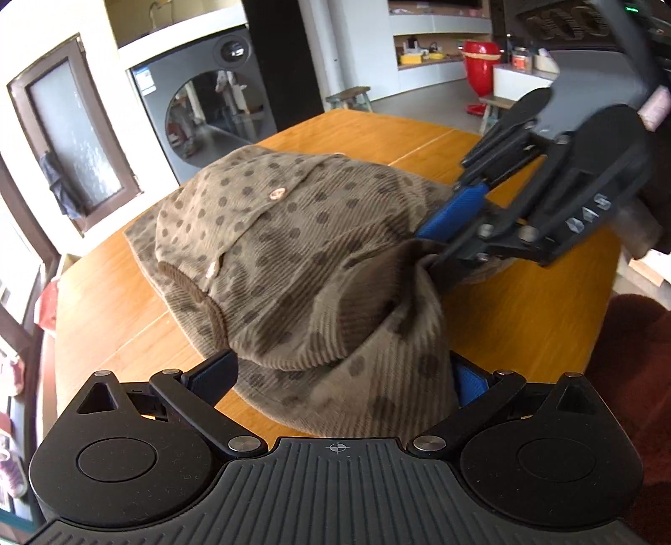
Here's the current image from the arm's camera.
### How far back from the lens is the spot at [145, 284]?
27.0 centimetres

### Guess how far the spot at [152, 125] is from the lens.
114.8 centimetres

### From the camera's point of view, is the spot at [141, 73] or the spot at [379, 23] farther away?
the spot at [379, 23]

